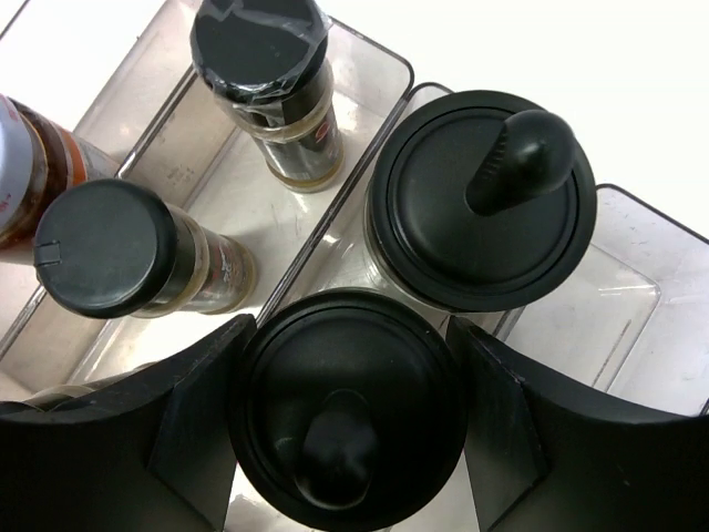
- whats closer to the camera the black-lidded jar at (346,410) or the tray at (620,288)
- The black-lidded jar
- Looking at this photo, would you say the surface at (523,394) is nearer to the camera than the surface at (453,259)? (yes/no)
- Yes
- Length of the straight line joining the tray at (620,288) and the black-lidded jar at (346,410) (millimetres)?
- 194 mm
- The surface at (225,256) — depth (millimetres)?
- 180 mm
- What's the depth of the surface at (233,458) in this frame (millimetres)?
- 118 mm
- How far into the scene is the surface at (109,509), counting from the camera (millimetres)?
- 65 mm
- Say which is more distant from the camera: the surface at (178,298) or the surface at (268,290).
- The surface at (268,290)
